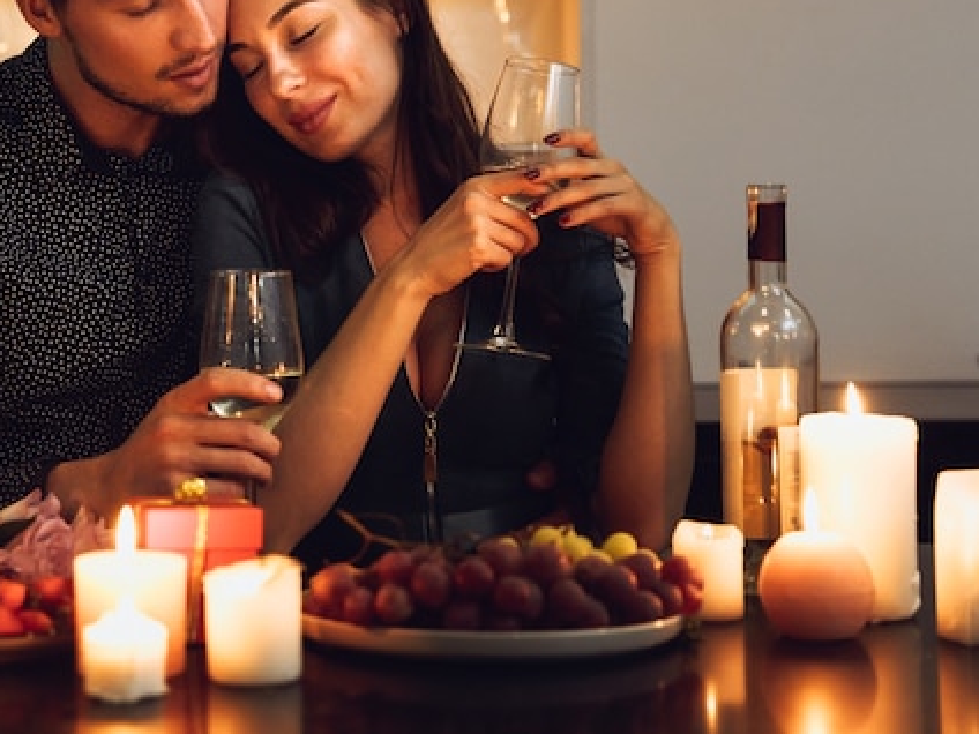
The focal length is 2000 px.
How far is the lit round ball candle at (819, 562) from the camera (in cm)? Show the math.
Opposite edges: (808, 487), (808, 640)
True size ≈ 10.0 cm
Apparent size = 640 - 487 = 153 px
Depth = focal length · true size / apparent size = 2000 · 10.0 / 153 = 130.7 cm
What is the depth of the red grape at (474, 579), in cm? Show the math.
Opposite edges: (474, 554), (474, 599)
True size ≈ 2.7 cm
Apparent size = 599 - 554 = 45 px
Depth = focal length · true size / apparent size = 2000 · 2.7 / 45 = 120.0 cm
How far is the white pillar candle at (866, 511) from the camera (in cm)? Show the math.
Opposite edges: (872, 414), (875, 622)
True size ≈ 14.4 cm
Apparent size = √((875 - 872)² + (622 - 414)²) = 208 px
Depth = focal length · true size / apparent size = 2000 · 14.4 / 208 = 138.5 cm
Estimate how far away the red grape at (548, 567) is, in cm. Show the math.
Opposite edges: (524, 565), (571, 565)
True size ≈ 2.9 cm
Apparent size = 571 - 524 = 47 px
Depth = focal length · true size / apparent size = 2000 · 2.9 / 47 = 123.4 cm
